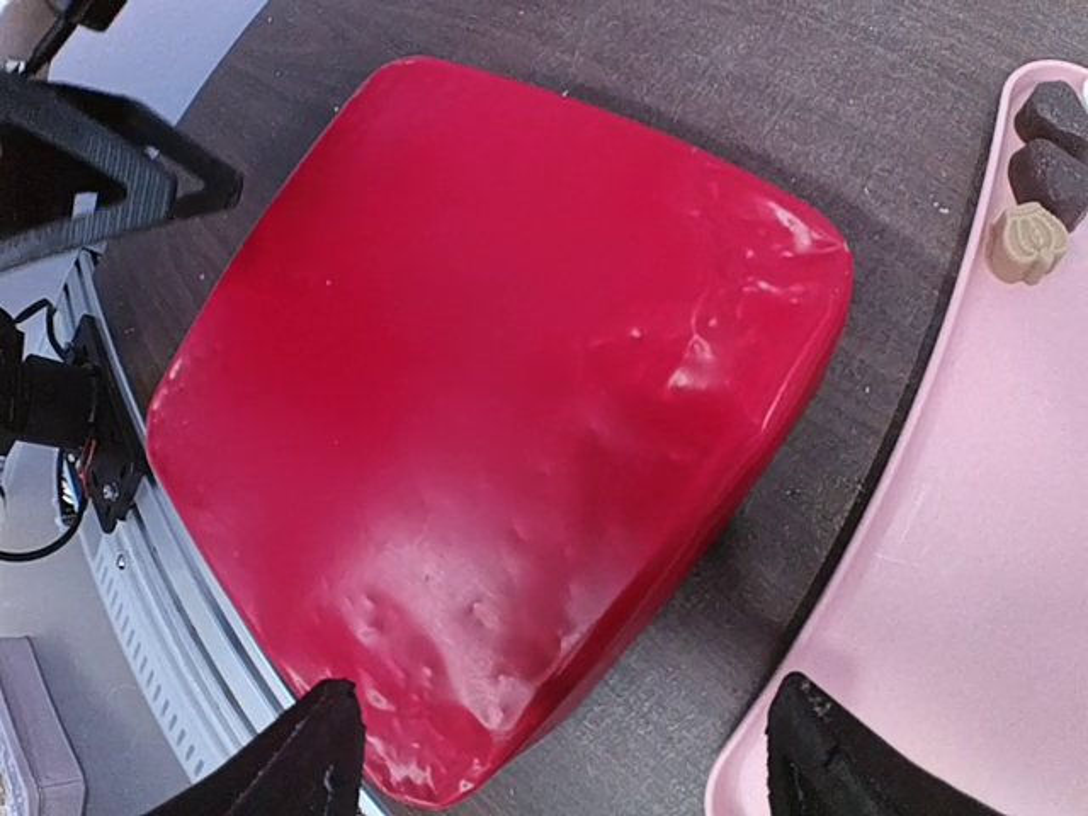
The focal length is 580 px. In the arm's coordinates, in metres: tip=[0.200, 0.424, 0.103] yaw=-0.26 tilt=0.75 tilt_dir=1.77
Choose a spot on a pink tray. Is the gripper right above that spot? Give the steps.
Pink tray: pixel (942, 633)
Spot straight below the gripper: (670, 636)
Gap right in the image ≈ 0.086 m
Gap up in the image ≈ -0.005 m
Image right, in the arm's axes = (cos(yaw), sin(yaw)) = (cos(-0.26), sin(-0.26)) = (0.966, -0.257)
Image up, in the arm's axes = (-sin(yaw), cos(yaw)) = (0.257, 0.966)
Move = gap right * image right + gap up * image up = 0.086 * (0.966, -0.257) + (-0.005) * (0.257, 0.966) = (0.082, -0.027) m
Target = tip + move = (0.200, 0.424) + (0.082, -0.027) = (0.282, 0.397) m
Length of the move = sqrt(0.082^2 + (-0.027)^2) = 0.086 m
Lined up (within 0.02 m)? 0.086 >= 0.02, so no
